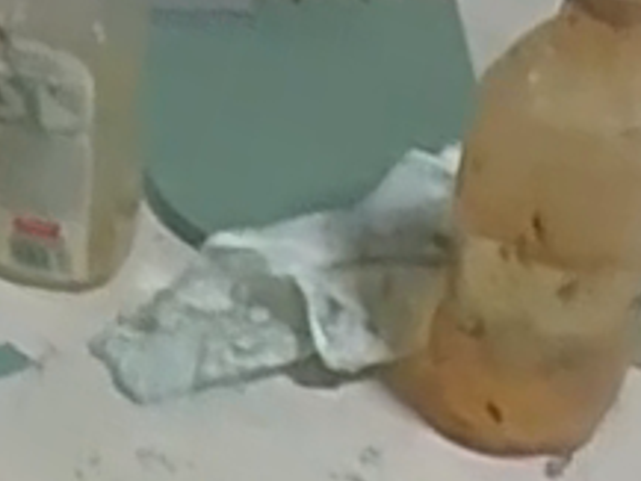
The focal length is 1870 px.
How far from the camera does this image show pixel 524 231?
2.019 feet

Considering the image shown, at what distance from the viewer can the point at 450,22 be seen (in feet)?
2.780

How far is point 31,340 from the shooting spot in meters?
0.711

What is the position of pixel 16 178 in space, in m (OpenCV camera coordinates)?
(-0.112, -0.023, 0.682)

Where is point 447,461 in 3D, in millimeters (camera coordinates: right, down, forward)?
(45, 80, 687)

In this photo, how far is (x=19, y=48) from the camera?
0.651m

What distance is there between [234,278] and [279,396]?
47 millimetres

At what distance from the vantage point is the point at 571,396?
65.6 cm

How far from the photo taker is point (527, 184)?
2.001 feet

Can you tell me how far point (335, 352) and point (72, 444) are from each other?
0.102m

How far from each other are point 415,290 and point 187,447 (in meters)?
0.104

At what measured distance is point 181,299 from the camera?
2.325 ft

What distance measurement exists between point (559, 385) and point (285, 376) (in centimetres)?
10.9

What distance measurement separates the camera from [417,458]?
688 mm

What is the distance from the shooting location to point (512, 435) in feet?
2.199

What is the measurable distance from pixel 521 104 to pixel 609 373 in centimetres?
10.6

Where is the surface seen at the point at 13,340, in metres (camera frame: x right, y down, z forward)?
(-0.117, 0.039, 0.709)
